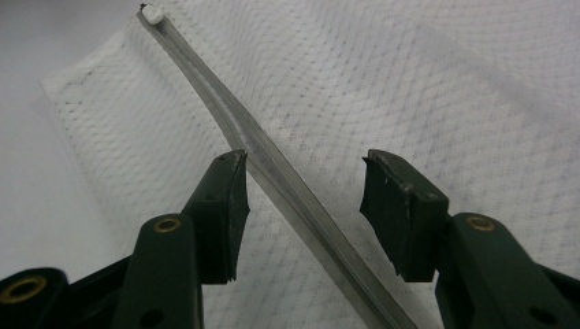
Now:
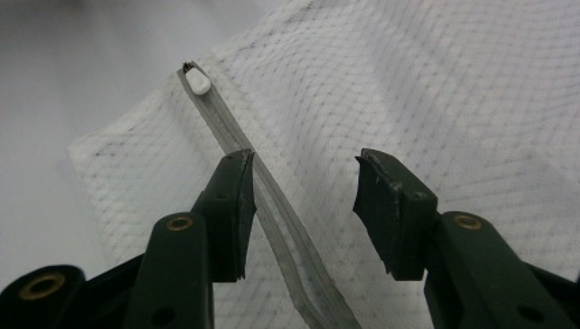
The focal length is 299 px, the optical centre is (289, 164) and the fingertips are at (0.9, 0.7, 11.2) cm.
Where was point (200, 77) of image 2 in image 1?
[153, 9]
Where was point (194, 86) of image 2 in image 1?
[148, 16]
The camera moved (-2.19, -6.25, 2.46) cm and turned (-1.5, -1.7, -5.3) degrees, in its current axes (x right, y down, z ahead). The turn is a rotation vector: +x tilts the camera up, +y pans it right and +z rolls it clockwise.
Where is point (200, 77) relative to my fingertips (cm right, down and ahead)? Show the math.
Match in image 1: (153, 9)
Lens distortion: small
Without the rotation = (153, 9) rotated by (1.5, 1.7, 5.3) degrees = (177, -11)
Parallax in y = -11 − 77 = -88 px
Pixels from centre = -11 − 164 = -175 px
Depth = (focal length × move down − pixels from centre × move ahead) ÷ parallax = (299 × (-6.25) − (-175) × 2.46) ÷ (-88) = (-1868.75 − (-430.5)) ÷ (-88) = -1438.25 ÷ (-88) = 16.3 cm
Right of the camera = (x − centre x) × depth ÷ focal length = (200 − 289) × 16.3 ÷ 299 = -4.9 cm
Down from the camera = (y − centre y) × depth ÷ focal length = (77 − 164) × 16.3 ÷ 299 = -4.7 cm
Offset = (right, down, depth) − fingertips = (-4.9, -4.7, 16.3) − (0.9, 0.7, 11.2) = (-5.8, -5.4, 5.1) cm
Would closing now pinch that exact spot? no
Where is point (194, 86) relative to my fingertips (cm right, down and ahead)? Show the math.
Match in image 1: (148, 16)
Lens distortion: small
Without the rotation = (148, 16) rotated by (1.5, 1.7, 5.3) degrees = (171, -4)
Parallax in y = -4 − 86 = -90 px
Pixels from centre = -4 − 164 = -168 px
Depth = (focal length × move down − pixels from centre × move ahead) ÷ parallax = (299 × (-6.25) − (-168) × 2.46) ÷ (-90) = (-1868.75 − (-413.28)) ÷ (-90) = -1455.47 ÷ (-90) = 16.2 cm
Right of the camera = (x − centre x) × depth ÷ focal length = (194 − 289) × 16.2 ÷ 299 = -5.1 cm
Down from the camera = (y − centre y) × depth ÷ focal length = (86 − 164) × 16.2 ÷ 299 = -4.2 cm
Offset = (right, down, depth) − fingertips = (-5.1, -4.2, 16.2) − (0.9, 0.7, 11.2) = (-6.0, -4.9, 5.0) cm
Would closing now pinch that exact spot? no
